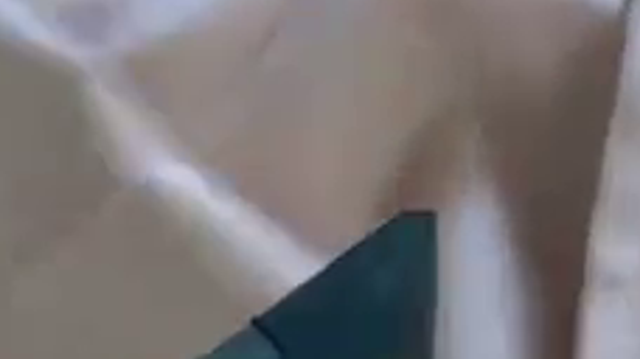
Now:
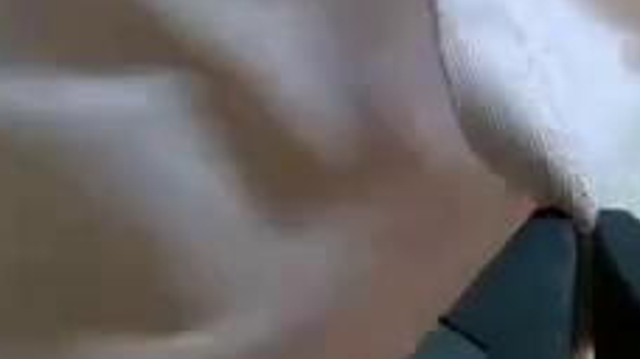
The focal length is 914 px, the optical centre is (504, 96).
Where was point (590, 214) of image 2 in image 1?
on the gripper
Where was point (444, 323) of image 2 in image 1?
on the gripper
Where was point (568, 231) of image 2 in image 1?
on the gripper
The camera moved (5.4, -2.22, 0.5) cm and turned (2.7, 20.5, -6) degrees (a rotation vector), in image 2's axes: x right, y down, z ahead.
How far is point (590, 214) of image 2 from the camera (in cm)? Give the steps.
In image 1: it moves with the camera, so can't triangulate
Estimated depth ≈ 10.3 cm
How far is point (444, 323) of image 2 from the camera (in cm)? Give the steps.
In image 1: it moves with the camera, so can't triangulate
Estimated depth ≈ 7.5 cm
